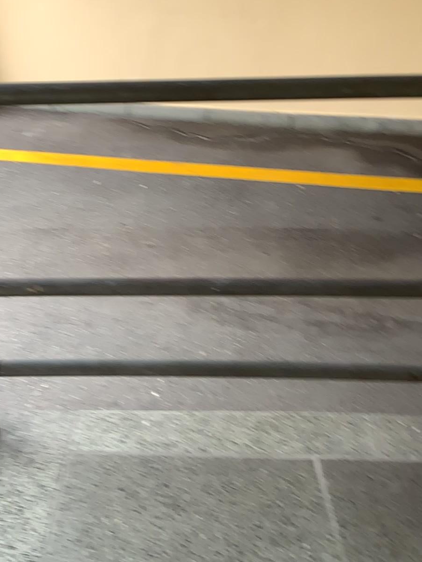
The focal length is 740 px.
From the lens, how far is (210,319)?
371 cm

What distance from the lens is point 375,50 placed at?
16.4 feet

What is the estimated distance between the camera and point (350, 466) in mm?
1827

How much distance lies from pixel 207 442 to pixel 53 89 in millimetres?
972

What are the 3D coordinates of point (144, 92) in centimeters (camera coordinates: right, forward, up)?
(-12, 136, 35)

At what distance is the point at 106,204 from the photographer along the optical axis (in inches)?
184

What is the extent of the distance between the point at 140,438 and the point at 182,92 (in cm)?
93

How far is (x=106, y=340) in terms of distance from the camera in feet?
11.5

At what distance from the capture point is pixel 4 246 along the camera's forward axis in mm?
4149

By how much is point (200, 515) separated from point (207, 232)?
2766mm

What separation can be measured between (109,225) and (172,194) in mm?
583

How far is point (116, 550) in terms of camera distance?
64.7 inches

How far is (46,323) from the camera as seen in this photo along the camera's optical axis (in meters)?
3.63

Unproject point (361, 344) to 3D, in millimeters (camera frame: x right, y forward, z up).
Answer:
(694, 3490, -293)

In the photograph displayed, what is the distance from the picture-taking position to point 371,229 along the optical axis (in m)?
4.41

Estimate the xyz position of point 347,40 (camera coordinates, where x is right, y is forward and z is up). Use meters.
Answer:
(0.92, 4.99, 1.62)
